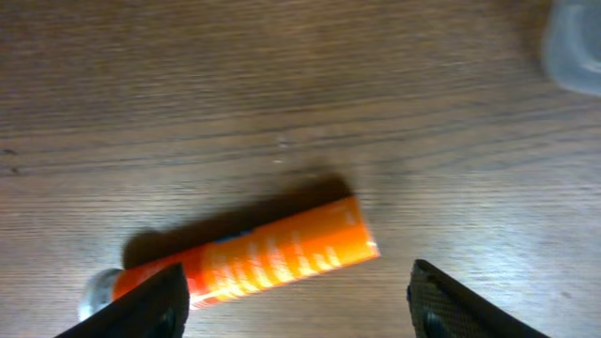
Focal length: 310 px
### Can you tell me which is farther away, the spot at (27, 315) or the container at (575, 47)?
The spot at (27, 315)

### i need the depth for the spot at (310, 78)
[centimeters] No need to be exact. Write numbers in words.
Thirteen centimetres

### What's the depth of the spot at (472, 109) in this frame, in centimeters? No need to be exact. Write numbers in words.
Thirteen centimetres

